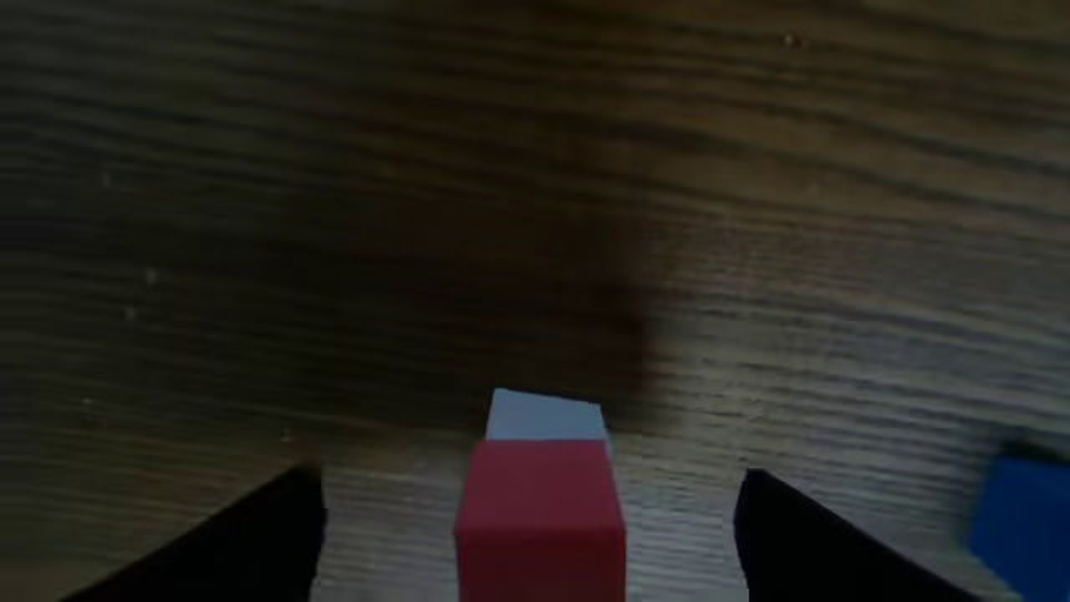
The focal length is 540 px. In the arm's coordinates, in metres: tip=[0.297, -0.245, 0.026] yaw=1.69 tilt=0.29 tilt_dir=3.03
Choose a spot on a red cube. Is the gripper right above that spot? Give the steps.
Red cube: pixel (542, 522)
Going straight down, the gripper lands at: (524, 502)
Error right in the picture ≈ 0.003 m
Error up in the picture ≈ 0.006 m, ignoring height (the point only appears below the landing spot because of the viewpoint)
Picture right, in the arm's axes = (cos(yaw), sin(yaw)) = (cos(1.69), sin(1.69)) = (-0.119, 0.993)
Picture up, in the arm's axes = (-sin(yaw), cos(yaw)) = (-0.993, -0.119)
Move = error right · picture right + error up · picture up = 0.003 · (-0.119, 0.993) + 0.006 · (-0.993, -0.119) = (-0.006, 0.002) m
New position = tip + move = (0.297, -0.245) + (-0.006, 0.002) = (0.291, -0.243) m
Distance to move = √((-0.006)² + 0.002²) = 0.006 m
Lined up (within 0.02 m)? 0.006 < 0.02, so yes
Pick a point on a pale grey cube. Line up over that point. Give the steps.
Pale grey cube: pixel (547, 415)
Going straight down, the gripper lands at: (524, 502)
Error right in the picture ≈ 0.006 m
Error up in the picture ≈ 0.005 m
Picture right, in the arm's axes = (cos(yaw), sin(yaw)) = (cos(1.69), sin(1.69)) = (-0.119, 0.993)
Picture up, in the arm's axes = (-sin(yaw), cos(yaw)) = (-0.993, -0.119)
Move = error right · picture right + error up · picture up = 0.006 · (-0.119, 0.993) + 0.005 · (-0.993, -0.119) = (-0.006, 0.005) m
New position = tip + move = (0.297, -0.245) + (-0.006, 0.005) = (0.291, -0.240) m
Distance to move = √((-0.006)² + 0.005²) = 0.008 m
Lined up already (within 0.02 m)? 0.008 < 0.02, so yes
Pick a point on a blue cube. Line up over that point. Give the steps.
Blue cube: pixel (1020, 519)
Going straight down, the gripper lands at: (524, 502)
Error right in the picture ≈ 0.114 m
Error up in the picture ≈ -0.019 m
Picture right, in the arm's axes = (cos(yaw), sin(yaw)) = (cos(1.69), sin(1.69)) = (-0.119, 0.993)
Picture up, in the arm's axes = (-sin(yaw), cos(yaw)) = (-0.993, -0.119)
Move = error right · picture right + error up · picture up = 0.114 · (-0.119, 0.993) + (-0.019) · (-0.993, -0.119) = (0.005, 0.115) m
New position = tip + move = (0.297, -0.245) + (0.005, 0.115) = (0.302, -0.130) m
Distance to move = √(0.005² + 0.115²) = 0.115 m
Lined up already (within 0.02 m)? 0.115 ≥ 0.02, so no
